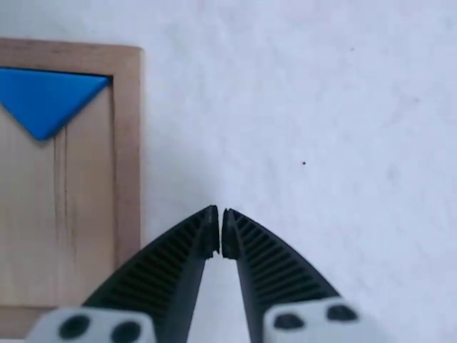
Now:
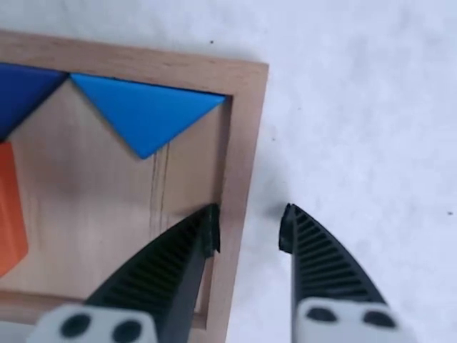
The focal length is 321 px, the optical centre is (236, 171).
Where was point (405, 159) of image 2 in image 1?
[249, 120]
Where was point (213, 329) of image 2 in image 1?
hidden
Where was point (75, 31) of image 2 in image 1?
out of view
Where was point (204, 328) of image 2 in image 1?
hidden
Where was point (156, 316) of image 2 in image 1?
on the gripper
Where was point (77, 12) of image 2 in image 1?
out of view
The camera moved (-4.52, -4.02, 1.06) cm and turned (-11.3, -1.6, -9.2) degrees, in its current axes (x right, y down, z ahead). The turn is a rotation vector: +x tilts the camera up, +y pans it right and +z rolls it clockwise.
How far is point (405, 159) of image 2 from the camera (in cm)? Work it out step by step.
Match in image 1: (249, 120)
Lens distortion: small
Corrected for the turn = (249, 120) rotated by (11.3, 1.6, 9.2) degrees = (273, 56)
Shift in x = 273 − 405 = -132 px
Pixels from centre = 273 − 236 = 37 px
Depth = (focal length × move right − pixels from centre × move ahead) ÷ shift = (321 × (-4.52) − 37 × 1.06) ÷ (-132) = (-1450.92 − 39.22) ÷ (-132) = -1490.14 ÷ (-132) = 11.3 cm
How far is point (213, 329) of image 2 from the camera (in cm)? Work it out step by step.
Match in image 1: hidden, so can't triangulate
Estimated depth ≈ 13.9 cm
